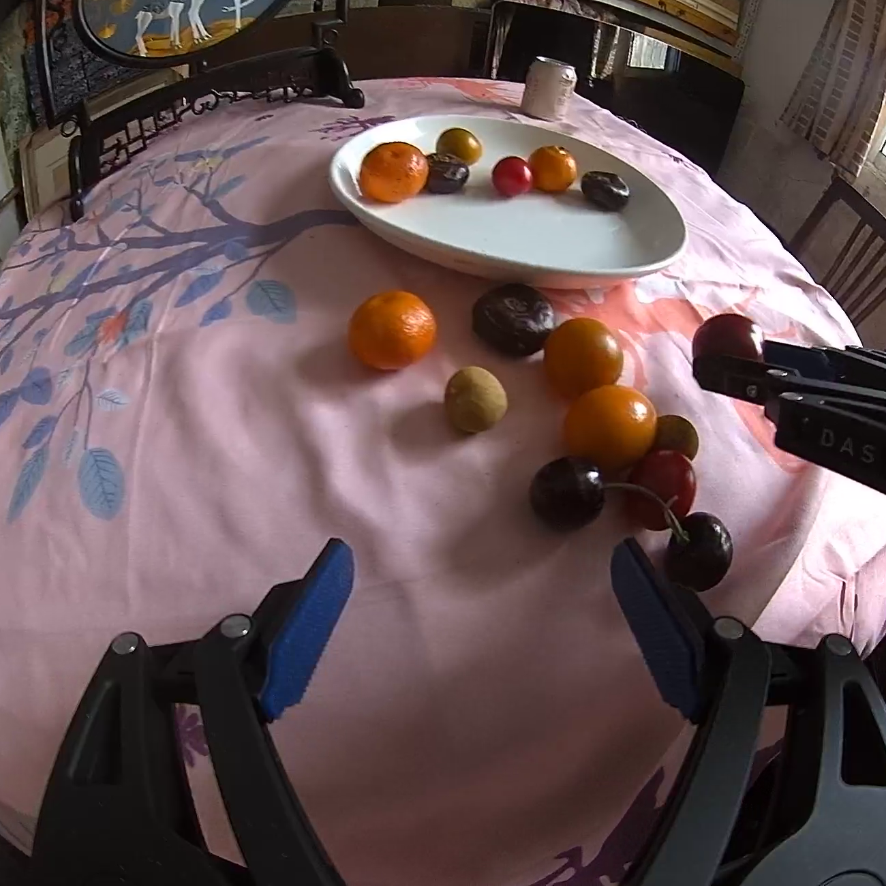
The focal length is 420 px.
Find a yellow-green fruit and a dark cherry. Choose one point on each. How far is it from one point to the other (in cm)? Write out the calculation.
Yellow-green fruit: at (474, 398), depth ≈ 16.0 cm
Dark cherry: at (566, 490), depth ≈ 14.1 cm
Difference in the image plane ≈ 4.5 cm
Depth difference = 16.0 - 14.1 = 1.9 cm
Total distance = √(difference in the image plane² + depth difference²) = √(4.5² + 1.9²) = 4.9 cm
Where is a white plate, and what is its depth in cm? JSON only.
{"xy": [535, 238], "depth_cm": 25.0}
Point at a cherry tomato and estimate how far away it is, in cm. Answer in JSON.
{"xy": [724, 333], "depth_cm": 16.7}
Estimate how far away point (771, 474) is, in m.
0.186
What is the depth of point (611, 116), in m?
0.501
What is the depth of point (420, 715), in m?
0.111
